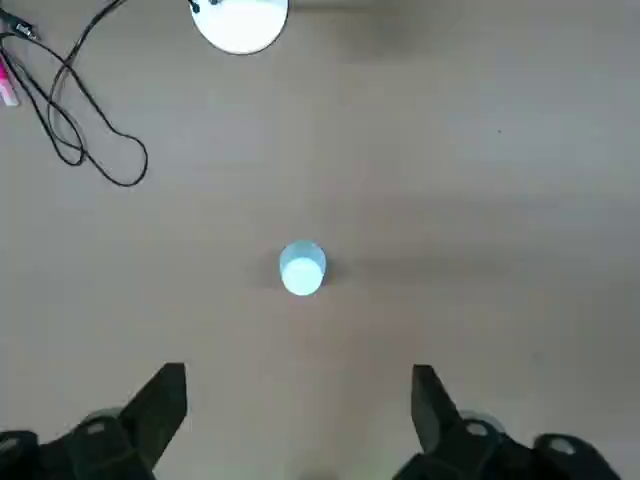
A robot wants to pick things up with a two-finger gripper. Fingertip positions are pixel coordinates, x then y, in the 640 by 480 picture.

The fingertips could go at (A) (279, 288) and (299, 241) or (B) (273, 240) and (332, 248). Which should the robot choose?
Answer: A

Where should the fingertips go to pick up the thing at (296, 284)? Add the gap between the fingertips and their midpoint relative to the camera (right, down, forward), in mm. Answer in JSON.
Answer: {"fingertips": [[274, 271], [328, 258]], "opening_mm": 85, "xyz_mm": [-30, 29, 583]}

